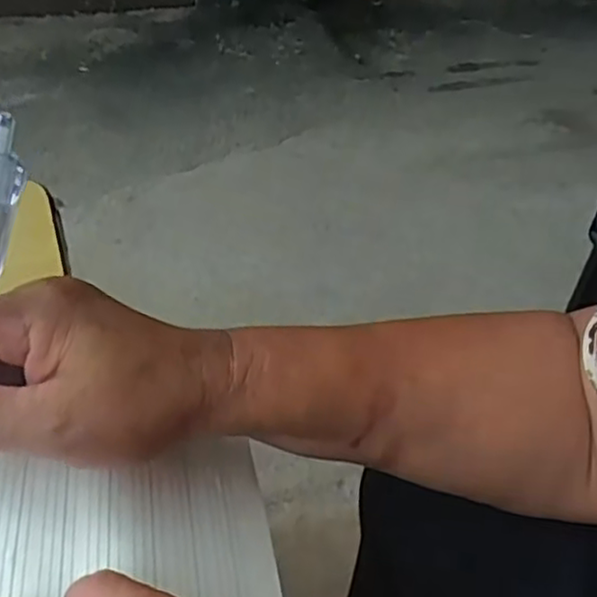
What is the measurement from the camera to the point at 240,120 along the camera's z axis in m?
1.439

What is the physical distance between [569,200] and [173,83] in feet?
2.907

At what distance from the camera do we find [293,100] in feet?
4.910

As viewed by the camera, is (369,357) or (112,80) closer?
(369,357)

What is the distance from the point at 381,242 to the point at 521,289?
0.822 feet

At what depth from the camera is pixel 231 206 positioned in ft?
3.888

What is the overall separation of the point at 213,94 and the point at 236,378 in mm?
1301

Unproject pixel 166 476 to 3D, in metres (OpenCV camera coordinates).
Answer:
(-0.056, 0.075, 0.299)

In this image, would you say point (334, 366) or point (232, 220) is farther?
point (232, 220)

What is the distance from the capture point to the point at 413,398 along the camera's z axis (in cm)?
30.2

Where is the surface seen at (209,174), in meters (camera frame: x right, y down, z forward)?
(-0.164, -0.230, 1.256)

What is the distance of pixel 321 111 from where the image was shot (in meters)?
1.461

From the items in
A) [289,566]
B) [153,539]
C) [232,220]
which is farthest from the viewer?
[232,220]

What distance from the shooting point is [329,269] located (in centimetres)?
114.2

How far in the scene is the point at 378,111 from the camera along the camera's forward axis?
1492 mm

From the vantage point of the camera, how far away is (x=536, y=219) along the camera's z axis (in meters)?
1.192

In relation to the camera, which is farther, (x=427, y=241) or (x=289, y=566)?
(x=427, y=241)

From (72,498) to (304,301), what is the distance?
33.04 inches

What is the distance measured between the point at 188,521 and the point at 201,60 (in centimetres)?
147.0

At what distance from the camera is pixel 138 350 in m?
0.255

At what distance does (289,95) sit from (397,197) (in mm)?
403

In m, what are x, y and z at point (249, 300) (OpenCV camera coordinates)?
(-0.077, 0.003, 1.083)

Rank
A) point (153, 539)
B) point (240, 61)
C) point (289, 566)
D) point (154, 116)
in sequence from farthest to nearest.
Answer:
point (240, 61), point (154, 116), point (289, 566), point (153, 539)
